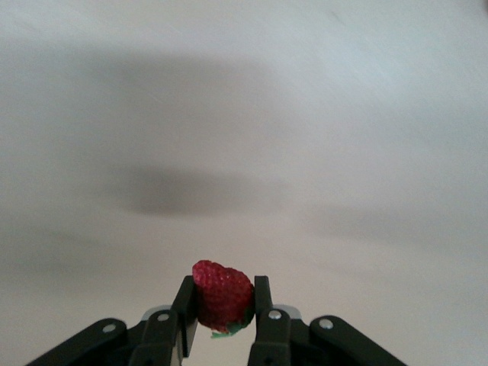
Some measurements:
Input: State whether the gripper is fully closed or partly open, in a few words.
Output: Partly open, around an object
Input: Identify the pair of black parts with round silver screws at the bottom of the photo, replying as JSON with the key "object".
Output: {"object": "gripper fingers"}
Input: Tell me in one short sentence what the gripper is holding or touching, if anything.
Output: The gripper is holding a red berry that looks like a raspberry.
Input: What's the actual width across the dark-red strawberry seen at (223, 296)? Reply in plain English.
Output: The dark-red strawberry seen at (223, 296) is approximately 28 mm in width.
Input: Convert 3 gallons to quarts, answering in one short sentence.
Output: Three gallons is 12 quarts.
